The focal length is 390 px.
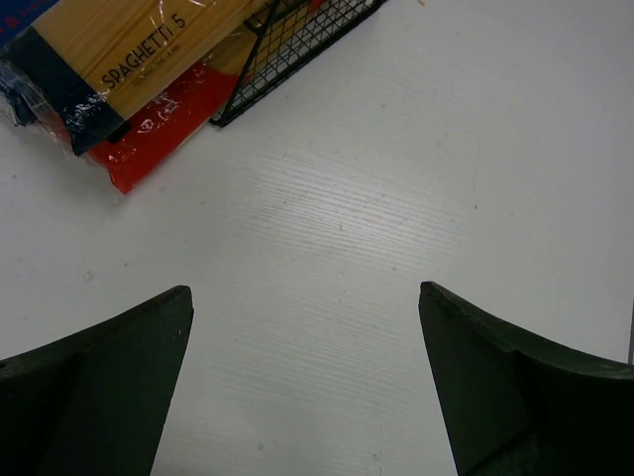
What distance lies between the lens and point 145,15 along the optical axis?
0.701ft

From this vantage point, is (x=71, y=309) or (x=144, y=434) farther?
(x=71, y=309)

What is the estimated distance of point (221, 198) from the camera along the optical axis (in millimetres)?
311

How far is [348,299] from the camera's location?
318 millimetres

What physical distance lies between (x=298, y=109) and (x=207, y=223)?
125 mm

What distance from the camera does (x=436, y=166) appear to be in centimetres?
35.3

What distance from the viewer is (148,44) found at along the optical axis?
21.6 centimetres

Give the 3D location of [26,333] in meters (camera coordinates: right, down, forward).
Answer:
(-0.205, 0.065, 0.270)

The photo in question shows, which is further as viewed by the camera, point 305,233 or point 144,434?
point 305,233

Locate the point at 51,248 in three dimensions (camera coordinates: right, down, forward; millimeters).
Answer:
(-195, 5, 282)

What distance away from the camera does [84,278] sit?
0.929ft

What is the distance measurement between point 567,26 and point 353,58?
24.8cm

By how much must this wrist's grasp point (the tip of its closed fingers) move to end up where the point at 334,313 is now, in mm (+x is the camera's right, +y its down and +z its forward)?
(17, 39, 164)

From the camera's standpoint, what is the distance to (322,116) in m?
0.340

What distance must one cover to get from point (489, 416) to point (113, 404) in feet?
0.287

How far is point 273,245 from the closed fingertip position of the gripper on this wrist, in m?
0.168

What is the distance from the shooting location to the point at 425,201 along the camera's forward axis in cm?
34.5

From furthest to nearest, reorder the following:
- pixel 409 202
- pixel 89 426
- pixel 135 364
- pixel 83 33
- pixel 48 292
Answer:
pixel 409 202 > pixel 48 292 > pixel 83 33 > pixel 135 364 > pixel 89 426

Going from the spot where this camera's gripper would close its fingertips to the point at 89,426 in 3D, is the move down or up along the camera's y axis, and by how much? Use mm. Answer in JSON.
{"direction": "down", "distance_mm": 21}

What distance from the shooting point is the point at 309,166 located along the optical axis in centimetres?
33.0

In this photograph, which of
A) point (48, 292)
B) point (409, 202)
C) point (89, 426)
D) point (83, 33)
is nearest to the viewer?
point (89, 426)

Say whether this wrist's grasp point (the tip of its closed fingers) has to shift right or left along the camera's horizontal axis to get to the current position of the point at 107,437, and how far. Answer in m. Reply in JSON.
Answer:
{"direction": "left", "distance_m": 0.044}

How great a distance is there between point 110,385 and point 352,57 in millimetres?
342

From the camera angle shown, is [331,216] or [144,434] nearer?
[144,434]

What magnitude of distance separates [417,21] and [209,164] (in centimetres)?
24.5

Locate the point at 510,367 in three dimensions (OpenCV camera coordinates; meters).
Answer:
(0.038, 0.025, 0.077)

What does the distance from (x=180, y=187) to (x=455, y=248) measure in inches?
9.29
